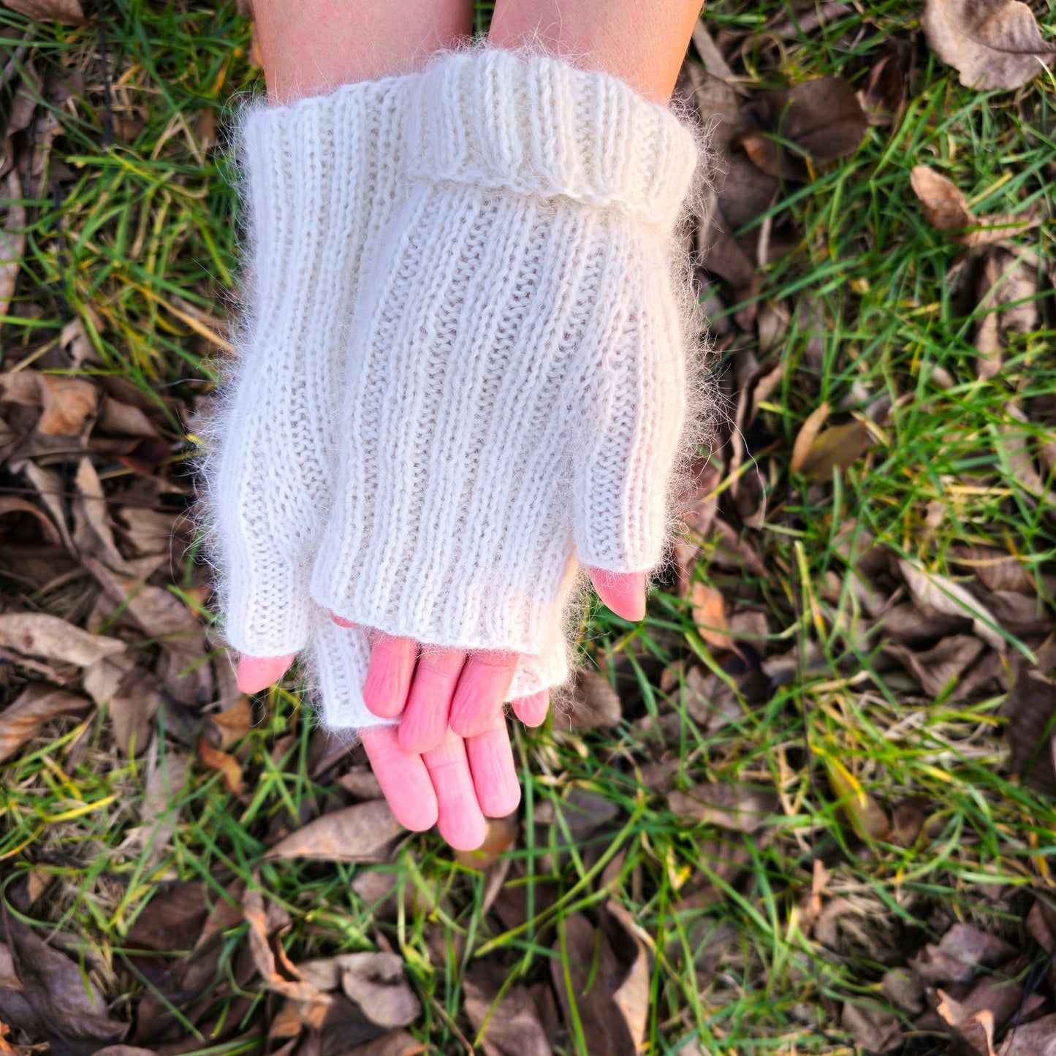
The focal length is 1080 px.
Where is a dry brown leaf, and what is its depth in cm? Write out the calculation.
Location: (635, 972)
Opposite edges: (618, 902), (641, 1050)
Apparent size = sqrt((641 - 618)**2 + (1050 - 902)**2) = 150 px
Real size ~ 5.4 cm
Depth = focal length * real size / apparent size = 1080 * 5.4 / 150 = 38.9 cm
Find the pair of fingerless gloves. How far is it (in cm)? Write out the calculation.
Location: (449, 365)
Opposite edges: (348, 723), (533, 58)
Apparent size = sqrt((533 - 348)**2 + (723 - 58)**2) = 690 px
Real size ~ 20.6 cm
Depth = focal length * real size / apparent size = 1080 * 20.6 / 690 = 32.2 cm
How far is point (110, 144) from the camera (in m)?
0.399
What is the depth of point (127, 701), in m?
0.405
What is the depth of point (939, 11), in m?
0.398
